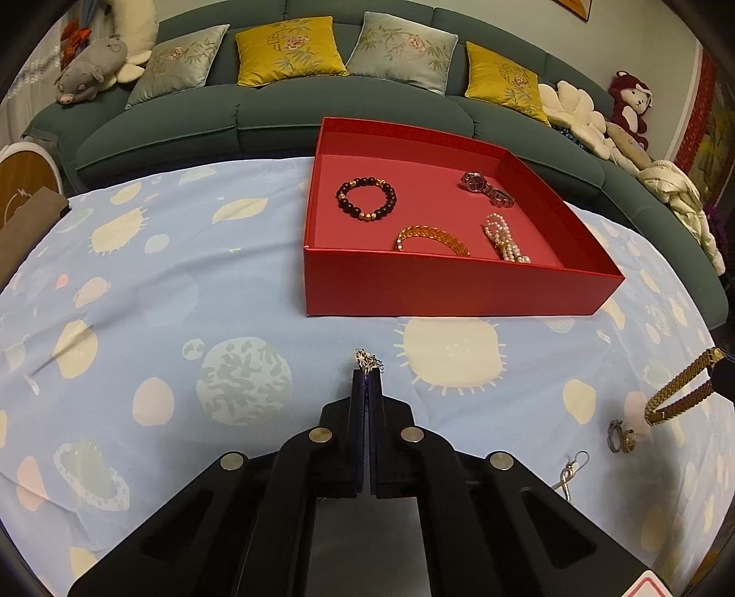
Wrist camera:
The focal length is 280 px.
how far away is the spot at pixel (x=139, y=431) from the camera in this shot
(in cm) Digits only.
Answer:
10.1
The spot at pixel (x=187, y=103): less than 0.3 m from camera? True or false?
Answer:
false
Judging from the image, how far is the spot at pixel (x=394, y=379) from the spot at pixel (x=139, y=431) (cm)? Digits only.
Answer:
14.1
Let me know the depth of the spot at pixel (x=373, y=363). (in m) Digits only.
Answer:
0.143
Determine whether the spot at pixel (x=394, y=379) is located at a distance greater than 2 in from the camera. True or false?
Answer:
true
